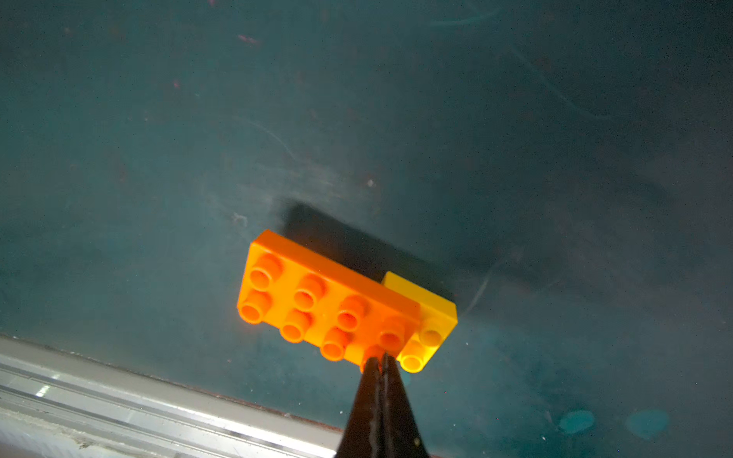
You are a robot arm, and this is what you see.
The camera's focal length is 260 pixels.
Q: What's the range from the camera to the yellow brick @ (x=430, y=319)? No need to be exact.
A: About 4 inches from the camera.
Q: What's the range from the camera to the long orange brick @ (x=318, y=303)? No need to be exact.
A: About 4 inches from the camera.
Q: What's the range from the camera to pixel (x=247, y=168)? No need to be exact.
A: About 4 inches from the camera.
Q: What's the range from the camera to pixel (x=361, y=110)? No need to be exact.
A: About 3 inches from the camera.
